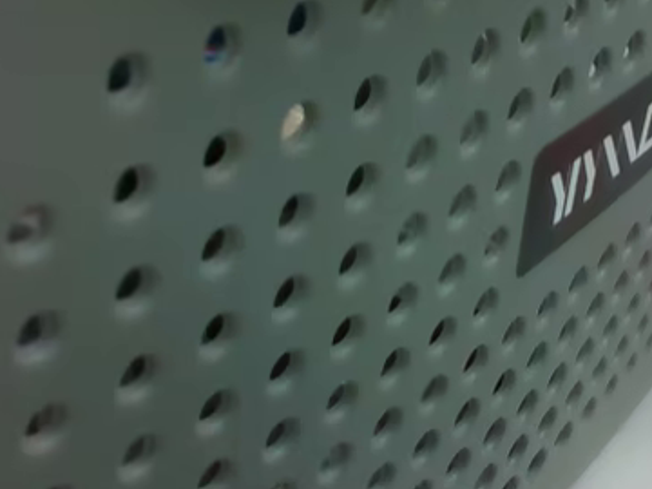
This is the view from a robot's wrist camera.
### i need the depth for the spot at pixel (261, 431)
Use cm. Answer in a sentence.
Along the camera's viewing axis, the spot at pixel (261, 431) is 12.7 centimetres out.

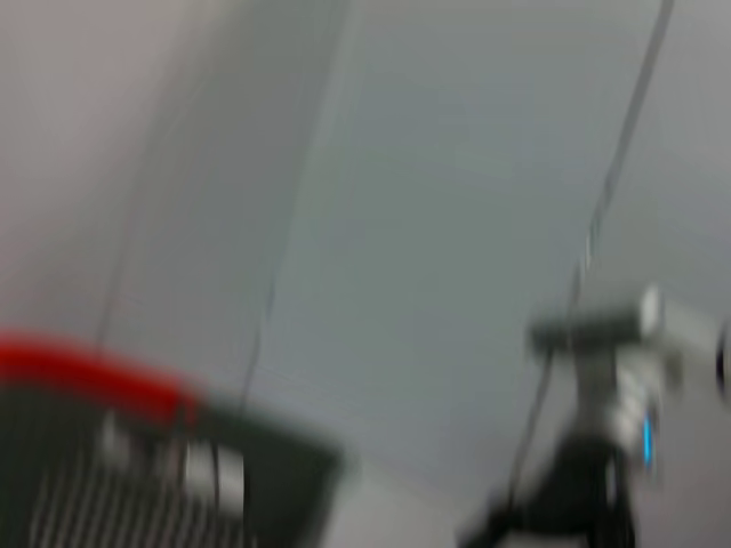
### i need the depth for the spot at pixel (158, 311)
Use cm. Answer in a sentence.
Along the camera's viewing axis, the spot at pixel (158, 311) is 70.6 centimetres out.

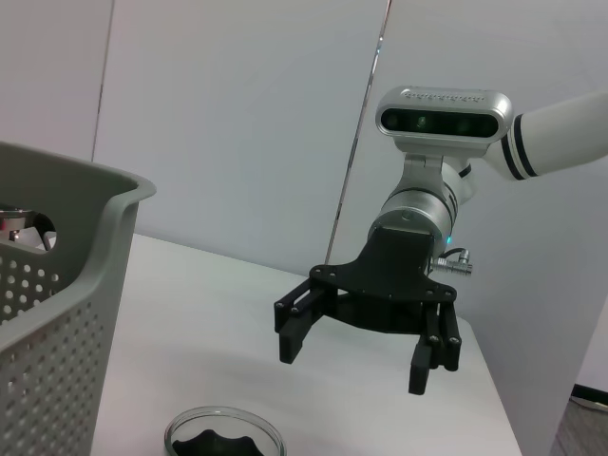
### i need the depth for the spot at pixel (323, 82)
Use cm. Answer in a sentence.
Along the camera's viewing axis, the spot at pixel (323, 82) is 83.5 centimetres out.

